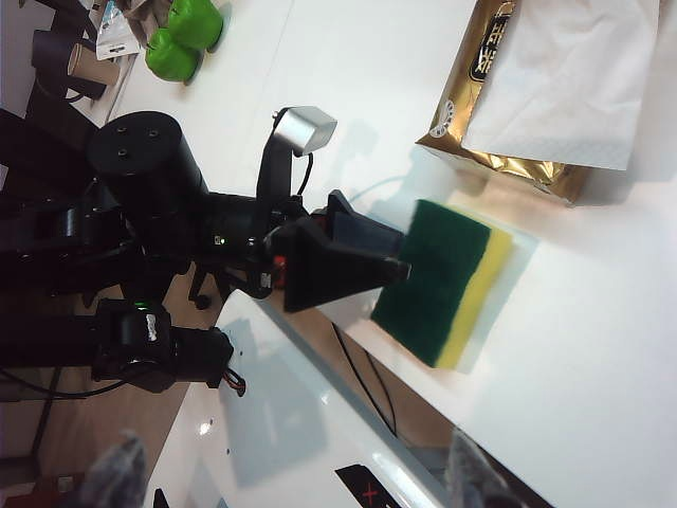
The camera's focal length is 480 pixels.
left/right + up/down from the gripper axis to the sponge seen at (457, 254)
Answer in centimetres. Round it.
Right by 8 cm / down by 9 cm
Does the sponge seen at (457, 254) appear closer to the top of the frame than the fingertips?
Yes
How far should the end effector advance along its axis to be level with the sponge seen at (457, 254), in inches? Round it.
8 in
